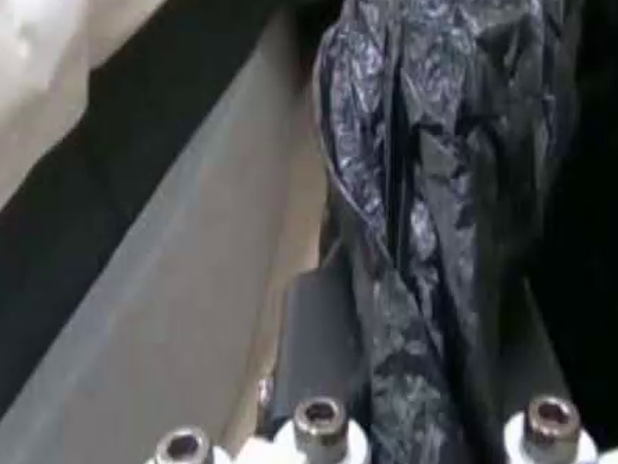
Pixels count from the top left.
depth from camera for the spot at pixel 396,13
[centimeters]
12.1 centimeters
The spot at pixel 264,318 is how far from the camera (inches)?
31.5 inches
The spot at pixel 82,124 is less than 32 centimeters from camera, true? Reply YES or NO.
NO
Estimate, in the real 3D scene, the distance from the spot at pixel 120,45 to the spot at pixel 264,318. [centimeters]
29.7 centimeters
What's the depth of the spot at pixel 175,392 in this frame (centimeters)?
63.0 centimeters
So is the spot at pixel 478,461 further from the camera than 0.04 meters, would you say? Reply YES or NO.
YES
